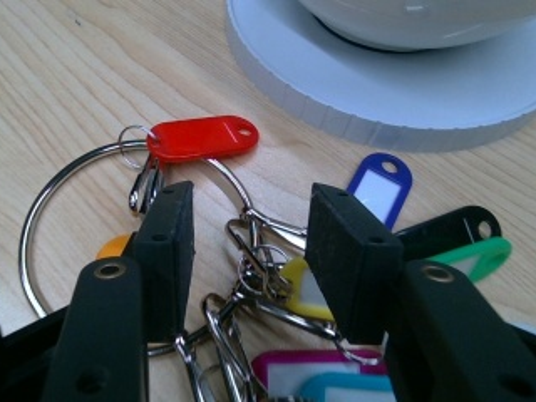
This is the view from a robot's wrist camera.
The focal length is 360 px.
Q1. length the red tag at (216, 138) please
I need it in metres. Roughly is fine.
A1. 0.05

